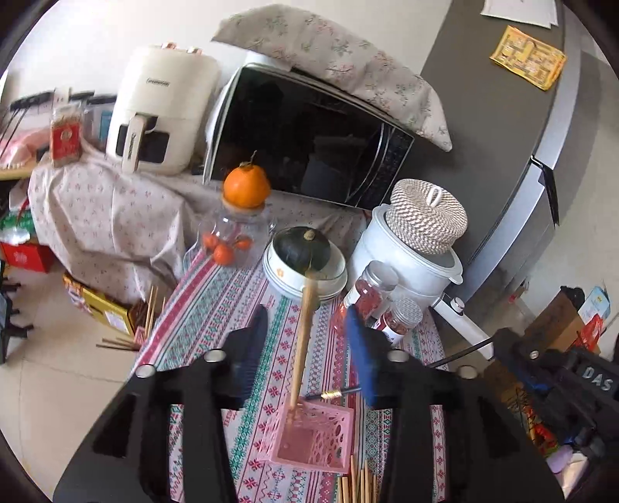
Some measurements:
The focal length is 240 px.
Straight-line distance, the woven lid at column 428, row 214 to the surface at column 171, row 326: 447 millimeters.
distance from the surface at column 399, row 186 to the surface at column 203, row 167 is roughly 447 millimeters
Measured from the camera, the dark squash at column 304, row 251 is 422 millimeters away.
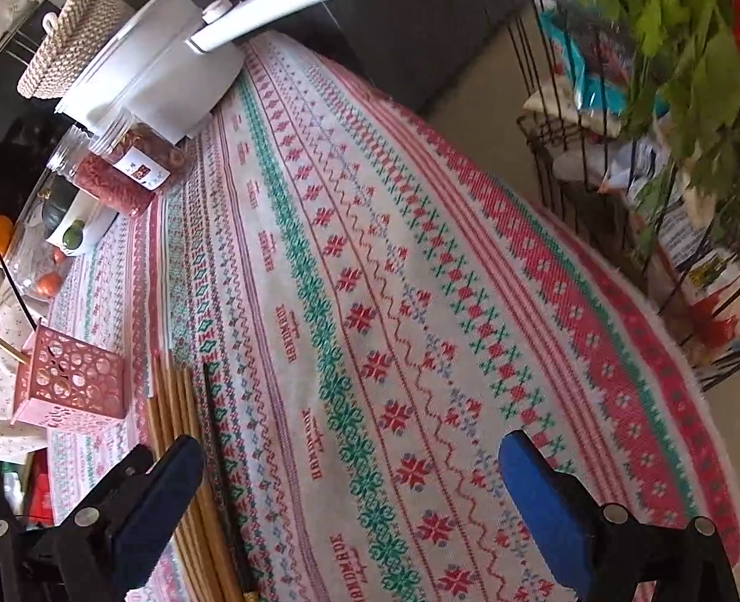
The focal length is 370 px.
Straight-line distance, the holder at column 70, row 383 to the surface at column 658, row 375: 393 millimeters.
distance from the surface at column 418, row 246 to the surface at column 172, row 372 is roughly 201 millimeters
Measured from the camera, the surface at column 172, row 372 is 248 millimeters away.
